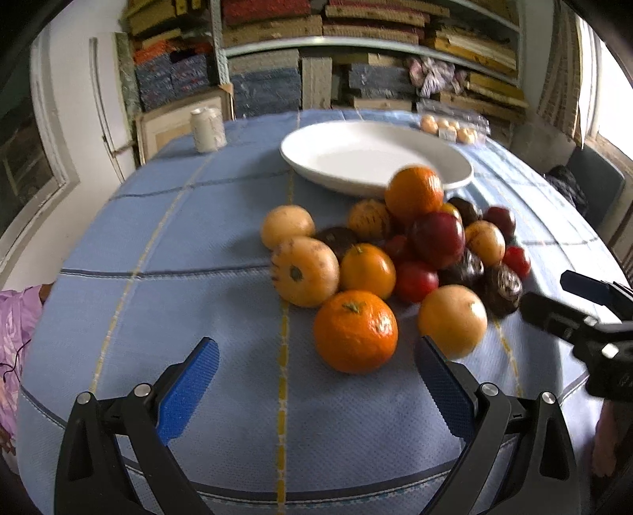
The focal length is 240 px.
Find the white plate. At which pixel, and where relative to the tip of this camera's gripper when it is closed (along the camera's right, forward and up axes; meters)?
[454, 166], offset (0.190, 0.148, 0.178)

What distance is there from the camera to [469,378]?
0.070 m

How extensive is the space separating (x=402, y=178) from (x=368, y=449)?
17.4cm

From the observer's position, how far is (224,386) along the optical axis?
0.126m

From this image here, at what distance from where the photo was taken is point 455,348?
0.118m

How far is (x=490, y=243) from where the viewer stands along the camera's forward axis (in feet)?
0.543

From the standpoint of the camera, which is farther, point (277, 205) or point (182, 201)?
point (182, 201)

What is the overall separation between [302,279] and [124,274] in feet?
0.639

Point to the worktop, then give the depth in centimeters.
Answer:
(178,254), 20.8 centimeters

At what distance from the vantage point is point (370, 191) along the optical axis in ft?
0.697

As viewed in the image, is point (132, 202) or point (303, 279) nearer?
point (303, 279)

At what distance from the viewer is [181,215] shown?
0.830 ft

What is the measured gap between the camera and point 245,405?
0.119 metres

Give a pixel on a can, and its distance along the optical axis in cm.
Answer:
(207,129), 36.4 cm

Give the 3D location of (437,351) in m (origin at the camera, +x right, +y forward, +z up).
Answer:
(0.051, 0.091, -0.035)

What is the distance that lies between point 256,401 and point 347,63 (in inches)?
60.31

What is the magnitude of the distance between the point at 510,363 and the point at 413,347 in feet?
0.262

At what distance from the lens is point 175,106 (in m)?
0.976

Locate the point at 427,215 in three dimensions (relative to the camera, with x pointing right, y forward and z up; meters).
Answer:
(0.072, 0.147, 0.036)

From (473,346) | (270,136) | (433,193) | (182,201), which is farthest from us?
(270,136)
